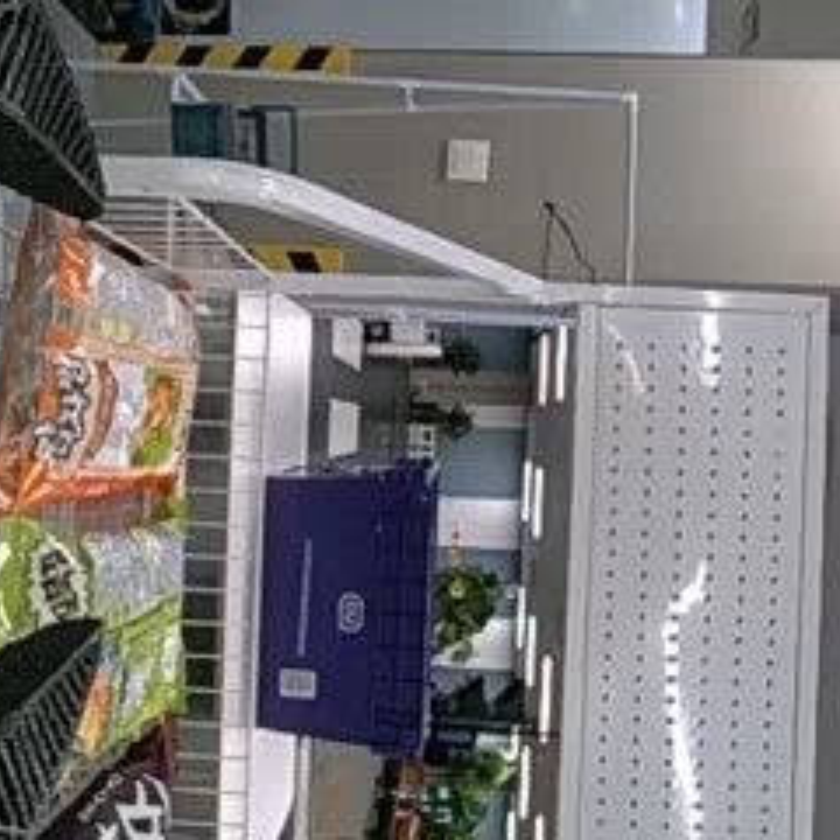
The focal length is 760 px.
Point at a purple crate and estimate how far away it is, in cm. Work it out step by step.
Pixel: (351, 523)
Edges: (342, 738), (352, 476)
Size in the image = √((352 − 342)² + (738 − 476)²) = 262 px
Actual size ≈ 50.2 cm
Distance = focal length × actual size / size in the image = 760 × 50.2 / 262 = 145.6 cm
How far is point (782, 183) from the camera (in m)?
2.209
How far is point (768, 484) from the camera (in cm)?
58.1
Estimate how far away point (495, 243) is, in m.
2.279
